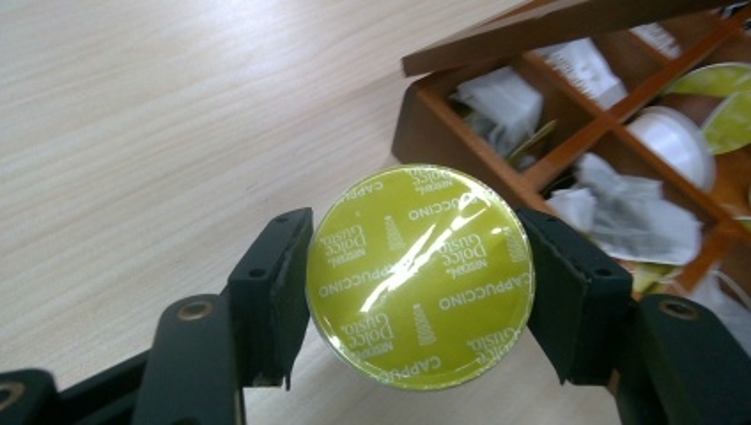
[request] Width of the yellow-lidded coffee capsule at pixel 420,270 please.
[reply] Approx. 4.6 cm.
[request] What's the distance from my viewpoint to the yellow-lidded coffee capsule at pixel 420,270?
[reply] Approx. 7.7 cm.
